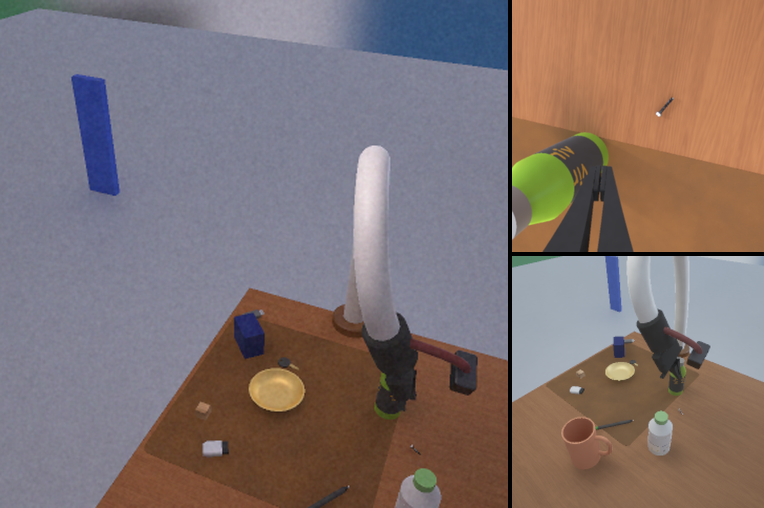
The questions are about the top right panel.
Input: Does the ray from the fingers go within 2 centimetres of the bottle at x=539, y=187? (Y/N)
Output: N
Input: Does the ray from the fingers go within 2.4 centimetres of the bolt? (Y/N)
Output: N
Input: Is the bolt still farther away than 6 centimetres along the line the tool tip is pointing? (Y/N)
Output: Y
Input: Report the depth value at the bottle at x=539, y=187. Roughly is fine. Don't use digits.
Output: fifteen centimetres
